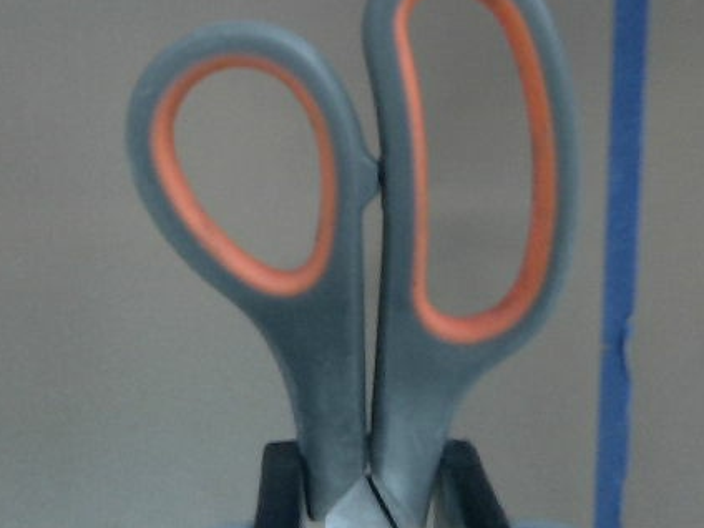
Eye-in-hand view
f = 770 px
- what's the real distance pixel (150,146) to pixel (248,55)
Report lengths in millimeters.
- The distance of pixel (150,146) from pixel (248,55) is about 33 mm.
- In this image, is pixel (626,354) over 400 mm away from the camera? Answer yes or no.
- No
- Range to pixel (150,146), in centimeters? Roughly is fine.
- From the lens, pixel (150,146) is about 19 cm away.
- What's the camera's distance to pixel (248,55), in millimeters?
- Pixel (248,55) appears at a camera distance of 185 mm.
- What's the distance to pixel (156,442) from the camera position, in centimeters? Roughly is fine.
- The distance from the camera to pixel (156,442) is 24 cm.
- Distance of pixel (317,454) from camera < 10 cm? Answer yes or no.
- No
